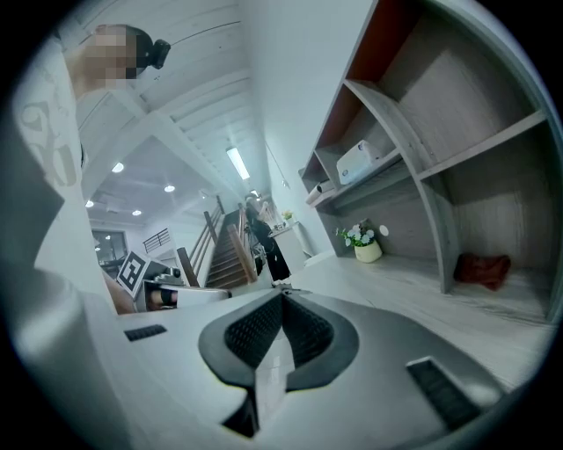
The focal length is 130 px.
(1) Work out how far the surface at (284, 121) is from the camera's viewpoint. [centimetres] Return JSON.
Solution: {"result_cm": 96.2}
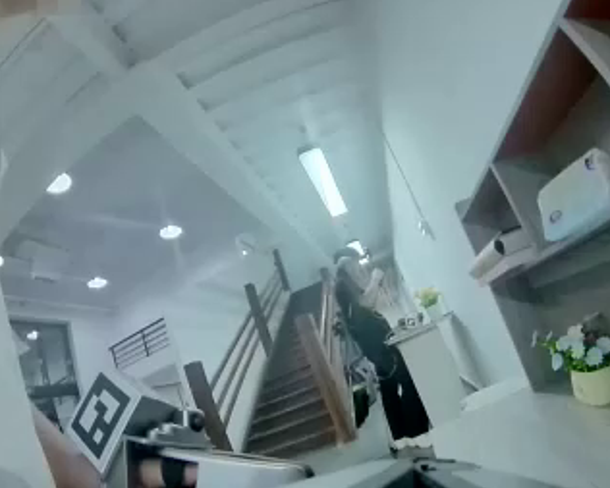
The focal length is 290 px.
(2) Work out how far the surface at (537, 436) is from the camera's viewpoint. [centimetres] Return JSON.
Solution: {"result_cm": 35.1}
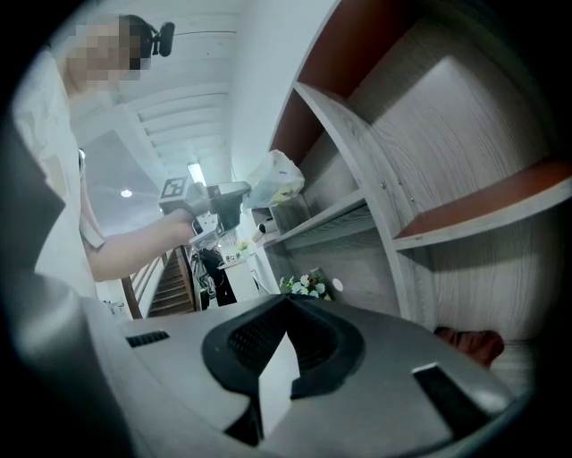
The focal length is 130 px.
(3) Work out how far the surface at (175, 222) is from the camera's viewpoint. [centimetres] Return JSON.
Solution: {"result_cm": 20.4}
